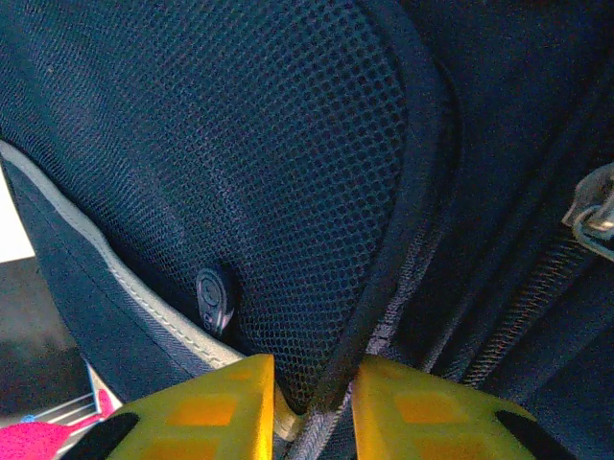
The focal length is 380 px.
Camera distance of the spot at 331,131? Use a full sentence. In this image, the depth of the spot at 331,131 is roughly 7.7 cm.
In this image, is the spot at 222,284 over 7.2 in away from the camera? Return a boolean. false
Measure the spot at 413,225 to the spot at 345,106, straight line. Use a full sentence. The spot at 413,225 and the spot at 345,106 are 2.7 cm apart.
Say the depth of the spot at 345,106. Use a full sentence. From the lens, the spot at 345,106 is about 7.4 cm away.
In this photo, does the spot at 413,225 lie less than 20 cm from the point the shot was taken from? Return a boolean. true
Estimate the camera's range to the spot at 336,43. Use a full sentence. The spot at 336,43 appears at a camera distance of 7.1 cm.
